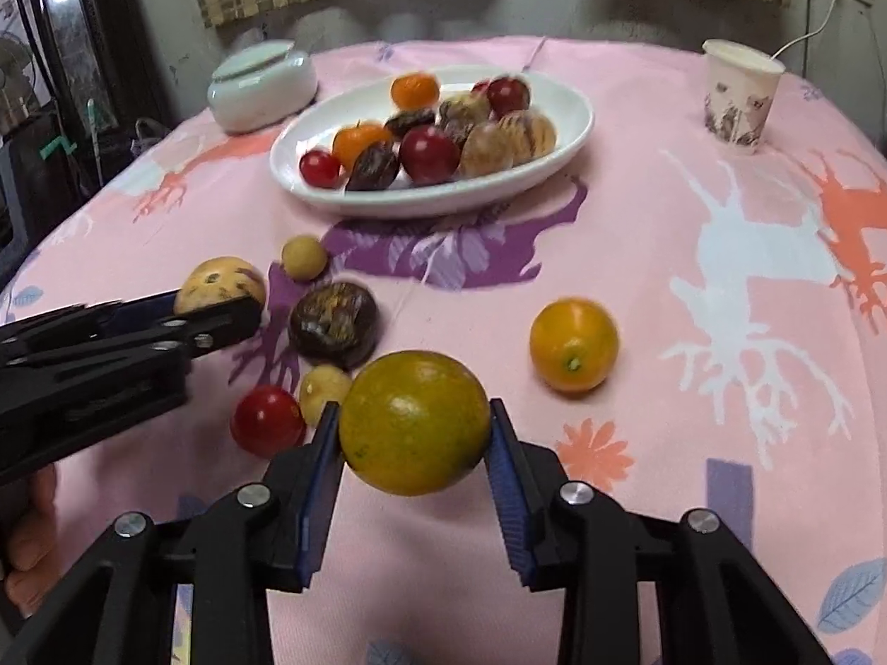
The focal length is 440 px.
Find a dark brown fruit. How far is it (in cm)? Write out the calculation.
Pixel: (332, 324)
Edges: (289, 313), (381, 333)
Apparent size = sqrt((381 - 289)**2 + (333 - 313)**2) = 94 px
Real size ~ 4.4 cm
Distance = focal length * real size / apparent size = 440 * 4.4 / 94 = 20.6 cm
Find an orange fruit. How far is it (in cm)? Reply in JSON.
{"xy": [572, 345], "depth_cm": 15.4}
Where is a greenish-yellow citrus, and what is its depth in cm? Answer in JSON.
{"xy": [413, 422], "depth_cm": 9.6}
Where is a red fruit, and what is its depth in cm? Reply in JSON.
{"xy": [268, 421], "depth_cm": 16.7}
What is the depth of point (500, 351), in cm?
19.4
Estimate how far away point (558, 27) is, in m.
0.847
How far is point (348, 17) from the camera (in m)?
0.991
